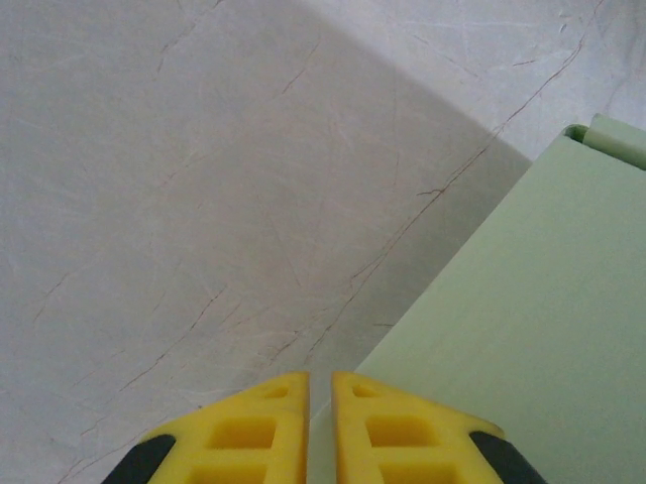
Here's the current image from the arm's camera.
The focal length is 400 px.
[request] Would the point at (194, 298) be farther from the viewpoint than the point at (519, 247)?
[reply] yes
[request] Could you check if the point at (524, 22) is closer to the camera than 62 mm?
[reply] no
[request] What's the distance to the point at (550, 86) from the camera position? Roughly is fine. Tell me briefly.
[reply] Estimated at 119 mm.
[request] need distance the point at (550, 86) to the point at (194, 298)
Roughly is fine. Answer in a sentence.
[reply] That's roughly 124 mm.
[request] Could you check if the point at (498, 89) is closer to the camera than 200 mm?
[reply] yes
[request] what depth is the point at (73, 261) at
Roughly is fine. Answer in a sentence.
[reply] Its depth is about 108 mm.
